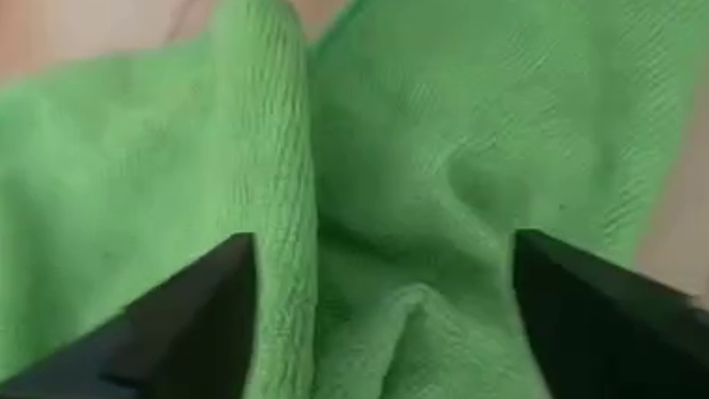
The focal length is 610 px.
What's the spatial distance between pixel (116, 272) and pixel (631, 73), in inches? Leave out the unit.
7
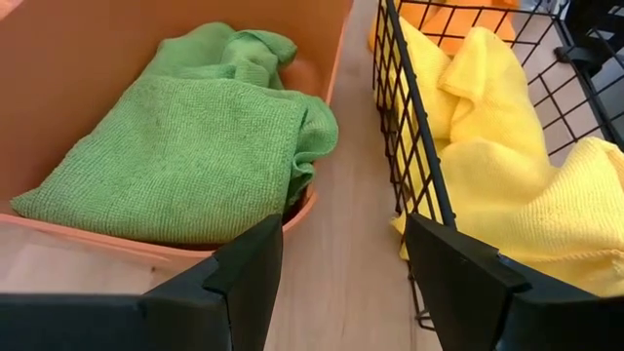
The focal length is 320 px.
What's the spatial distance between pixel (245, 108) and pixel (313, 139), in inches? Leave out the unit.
2
